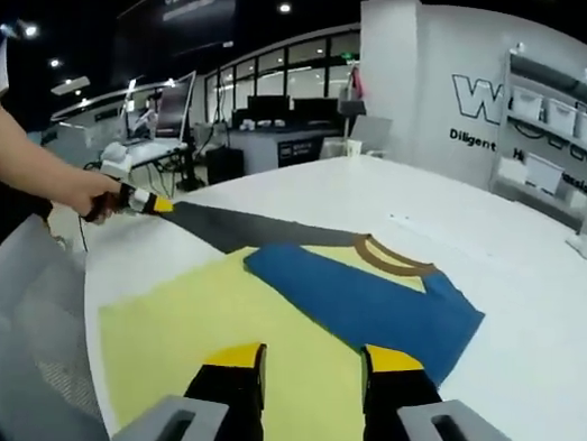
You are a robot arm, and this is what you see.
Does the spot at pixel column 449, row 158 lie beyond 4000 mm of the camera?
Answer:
no
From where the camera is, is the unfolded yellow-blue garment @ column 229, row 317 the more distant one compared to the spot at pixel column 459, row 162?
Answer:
no
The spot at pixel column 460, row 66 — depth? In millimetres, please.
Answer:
Roughly 1651 mm from the viewpoint.
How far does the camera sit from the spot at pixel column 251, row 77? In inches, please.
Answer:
It's about 192 in away.
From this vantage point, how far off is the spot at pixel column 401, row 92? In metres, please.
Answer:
Maybe 2.08 m.
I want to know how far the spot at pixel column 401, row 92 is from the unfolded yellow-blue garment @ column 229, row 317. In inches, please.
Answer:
Estimated: 104 in.
